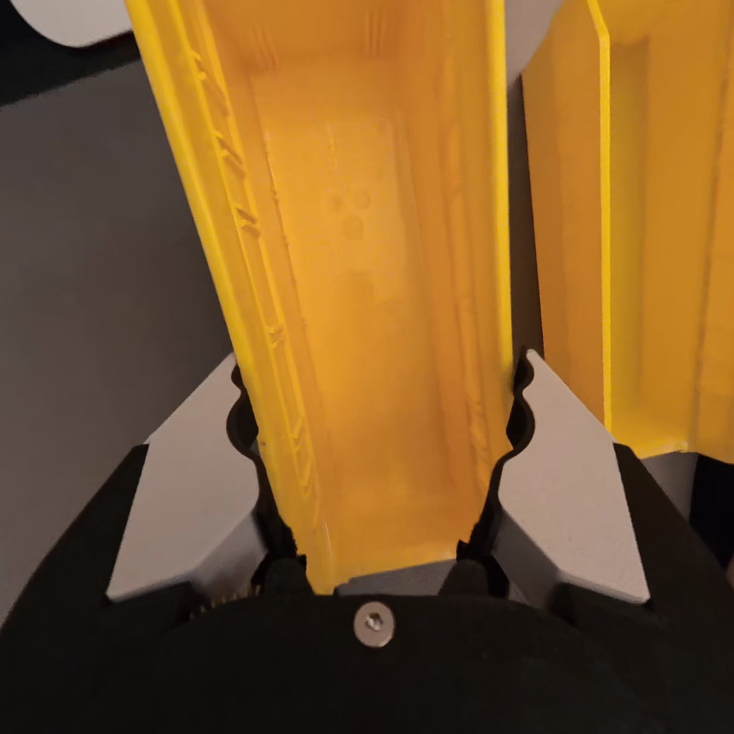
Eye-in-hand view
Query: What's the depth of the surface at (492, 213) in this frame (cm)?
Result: 12.1
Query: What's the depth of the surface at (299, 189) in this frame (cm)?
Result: 19.0
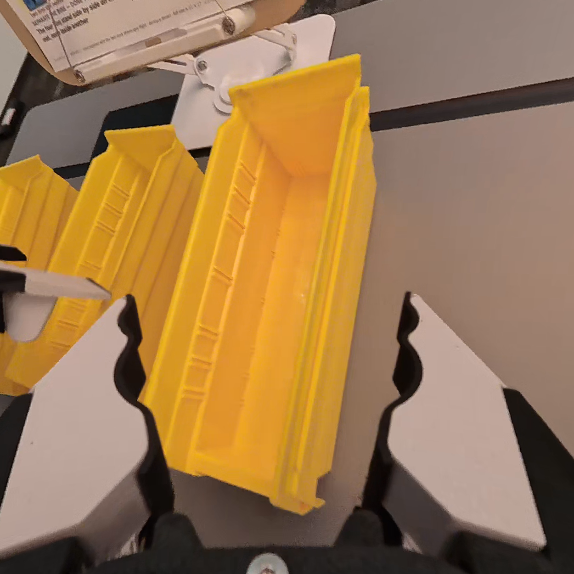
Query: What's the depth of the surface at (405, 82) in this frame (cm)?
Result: 40.1
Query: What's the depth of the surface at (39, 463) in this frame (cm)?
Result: 6.5
